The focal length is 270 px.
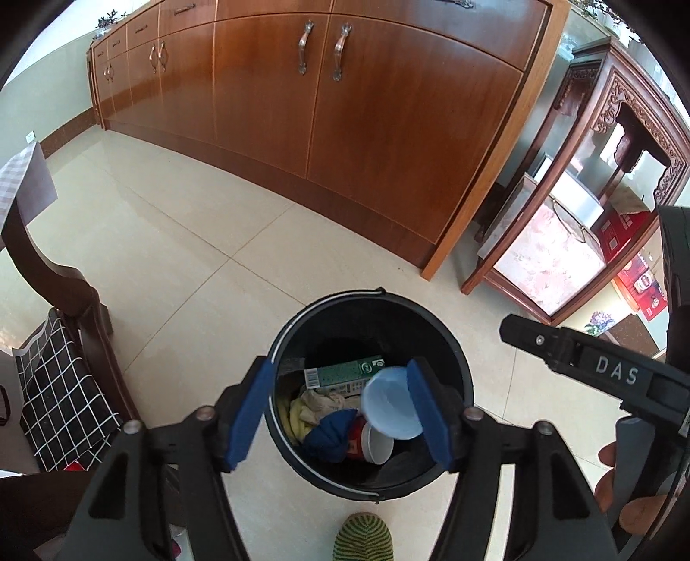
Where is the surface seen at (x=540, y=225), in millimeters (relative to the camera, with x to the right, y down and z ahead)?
(465, -157, 454)

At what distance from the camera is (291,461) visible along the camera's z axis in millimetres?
206

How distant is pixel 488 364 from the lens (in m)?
0.569

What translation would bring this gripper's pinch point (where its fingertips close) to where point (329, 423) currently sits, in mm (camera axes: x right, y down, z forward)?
(-10, 140, 194)

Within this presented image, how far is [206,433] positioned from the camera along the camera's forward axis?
6.5cm

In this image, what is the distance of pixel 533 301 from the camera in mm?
585

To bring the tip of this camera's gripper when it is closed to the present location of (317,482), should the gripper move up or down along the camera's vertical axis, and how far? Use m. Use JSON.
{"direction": "down", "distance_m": 0.138}

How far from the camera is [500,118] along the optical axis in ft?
1.044

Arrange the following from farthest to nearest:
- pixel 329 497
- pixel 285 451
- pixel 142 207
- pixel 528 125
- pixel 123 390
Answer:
1. pixel 142 207
2. pixel 528 125
3. pixel 329 497
4. pixel 123 390
5. pixel 285 451

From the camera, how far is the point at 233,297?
1.838 ft

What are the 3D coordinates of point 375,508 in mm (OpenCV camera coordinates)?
(72, 399, 366)

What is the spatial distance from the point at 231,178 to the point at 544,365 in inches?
46.64

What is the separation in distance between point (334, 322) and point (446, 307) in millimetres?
406

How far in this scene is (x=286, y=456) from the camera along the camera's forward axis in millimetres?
209

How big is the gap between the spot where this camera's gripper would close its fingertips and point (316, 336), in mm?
231

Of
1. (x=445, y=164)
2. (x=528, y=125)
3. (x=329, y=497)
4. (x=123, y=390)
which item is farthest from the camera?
(x=528, y=125)

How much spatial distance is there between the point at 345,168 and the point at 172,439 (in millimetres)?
630

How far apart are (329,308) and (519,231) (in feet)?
1.514

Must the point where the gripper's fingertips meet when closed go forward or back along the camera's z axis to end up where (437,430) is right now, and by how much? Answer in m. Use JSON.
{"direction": "back", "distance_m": 0.057}

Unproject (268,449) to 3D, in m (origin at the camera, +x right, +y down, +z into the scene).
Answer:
(-0.124, 0.280, 0.404)

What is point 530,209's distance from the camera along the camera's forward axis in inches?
16.41

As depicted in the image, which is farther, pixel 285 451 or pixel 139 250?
pixel 139 250

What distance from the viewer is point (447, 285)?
68.4cm

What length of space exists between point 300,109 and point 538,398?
97.2 cm

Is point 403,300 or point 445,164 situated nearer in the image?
point 403,300

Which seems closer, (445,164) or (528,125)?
(445,164)

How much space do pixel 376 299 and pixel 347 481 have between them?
0.220m
